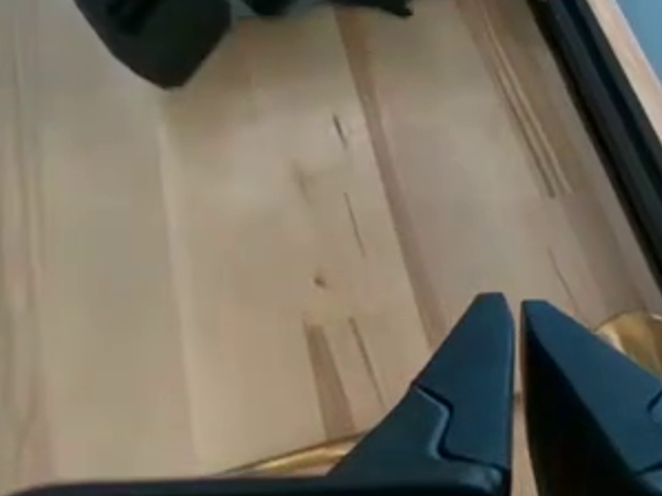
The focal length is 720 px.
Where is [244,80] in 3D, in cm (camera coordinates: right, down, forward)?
(-3.8, -7.6, 33.5)

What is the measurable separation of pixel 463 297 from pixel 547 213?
0.053 meters

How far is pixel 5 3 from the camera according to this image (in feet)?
1.197

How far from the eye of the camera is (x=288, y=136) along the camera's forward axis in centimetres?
32.0

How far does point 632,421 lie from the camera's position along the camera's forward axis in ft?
0.210

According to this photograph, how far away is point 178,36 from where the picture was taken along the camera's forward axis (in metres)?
0.218

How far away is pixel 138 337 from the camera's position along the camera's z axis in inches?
11.29

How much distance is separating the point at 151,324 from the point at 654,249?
200 mm

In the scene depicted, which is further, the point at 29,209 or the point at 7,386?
the point at 29,209

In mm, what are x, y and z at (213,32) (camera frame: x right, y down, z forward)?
(-34, -65, 222)

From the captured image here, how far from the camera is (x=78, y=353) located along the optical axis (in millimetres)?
287

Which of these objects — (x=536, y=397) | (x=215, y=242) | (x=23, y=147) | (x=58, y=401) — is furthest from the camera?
(x=23, y=147)

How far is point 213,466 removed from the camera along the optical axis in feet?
0.866

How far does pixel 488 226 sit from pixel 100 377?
0.157 meters

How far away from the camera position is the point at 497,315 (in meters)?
0.093

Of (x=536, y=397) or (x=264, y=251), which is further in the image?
(x=264, y=251)

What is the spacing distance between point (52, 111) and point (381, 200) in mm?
150
